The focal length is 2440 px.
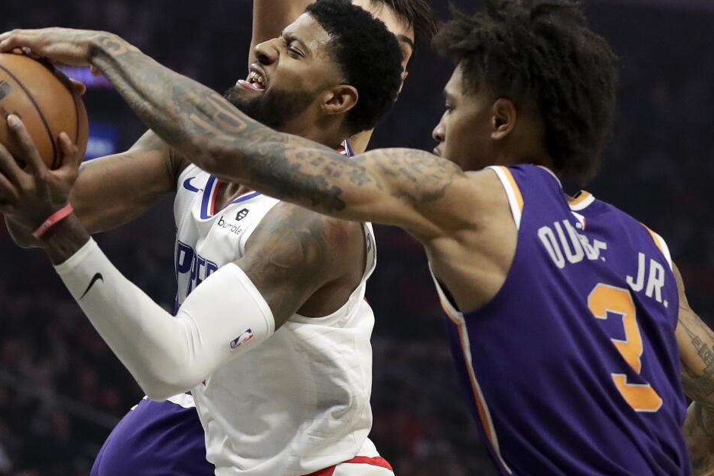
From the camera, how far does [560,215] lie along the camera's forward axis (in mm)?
5276

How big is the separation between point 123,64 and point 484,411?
4.12 ft

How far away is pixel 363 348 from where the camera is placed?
6601 mm

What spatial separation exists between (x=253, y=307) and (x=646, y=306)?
94cm

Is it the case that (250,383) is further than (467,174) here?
Yes

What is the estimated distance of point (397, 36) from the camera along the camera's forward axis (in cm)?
831

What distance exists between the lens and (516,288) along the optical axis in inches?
202

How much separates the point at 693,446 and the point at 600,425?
1608mm

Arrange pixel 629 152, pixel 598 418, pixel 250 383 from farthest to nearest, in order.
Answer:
pixel 629 152
pixel 250 383
pixel 598 418

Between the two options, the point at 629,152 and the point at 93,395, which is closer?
the point at 93,395

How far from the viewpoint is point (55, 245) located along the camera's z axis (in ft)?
17.4

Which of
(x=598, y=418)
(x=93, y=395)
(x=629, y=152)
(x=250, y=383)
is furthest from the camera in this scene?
(x=629, y=152)

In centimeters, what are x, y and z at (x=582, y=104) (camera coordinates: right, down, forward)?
(51, -30, 553)

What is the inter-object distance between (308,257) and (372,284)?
73.3 feet

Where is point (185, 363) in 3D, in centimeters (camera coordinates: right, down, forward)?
(-38, 28, 541)

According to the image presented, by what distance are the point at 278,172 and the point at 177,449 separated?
2270mm

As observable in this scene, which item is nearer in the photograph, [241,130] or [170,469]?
[241,130]

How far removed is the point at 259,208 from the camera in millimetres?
6479

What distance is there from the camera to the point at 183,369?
212 inches

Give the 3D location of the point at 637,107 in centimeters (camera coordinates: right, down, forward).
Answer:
(416, -194, 3619)

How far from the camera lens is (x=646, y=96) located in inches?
1437

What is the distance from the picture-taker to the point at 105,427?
22.0 metres

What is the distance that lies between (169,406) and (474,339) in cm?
239
